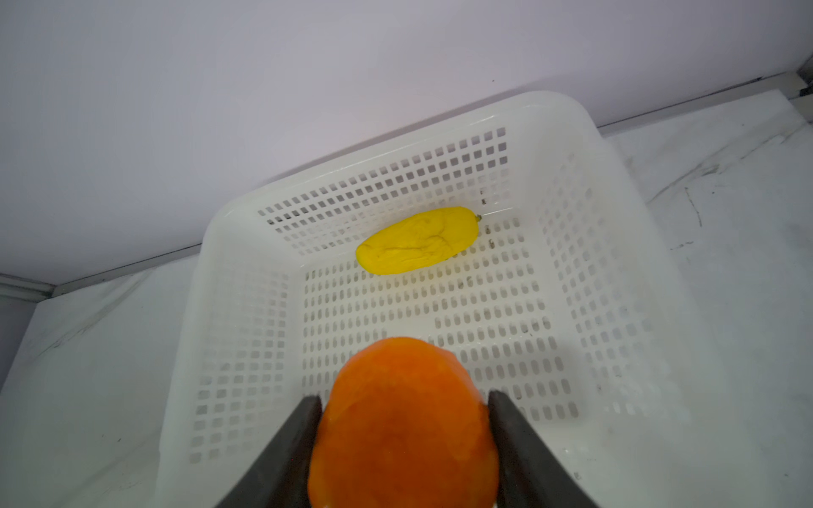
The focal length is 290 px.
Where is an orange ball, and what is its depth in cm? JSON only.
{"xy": [405, 439], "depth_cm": 7.2}
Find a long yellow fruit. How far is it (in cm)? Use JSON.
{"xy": [418, 239], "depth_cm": 26.7}
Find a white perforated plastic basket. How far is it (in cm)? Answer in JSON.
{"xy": [572, 131], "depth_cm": 20.1}
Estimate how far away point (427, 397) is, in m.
0.077
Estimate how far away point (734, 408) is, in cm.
12.7
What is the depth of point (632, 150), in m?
0.282
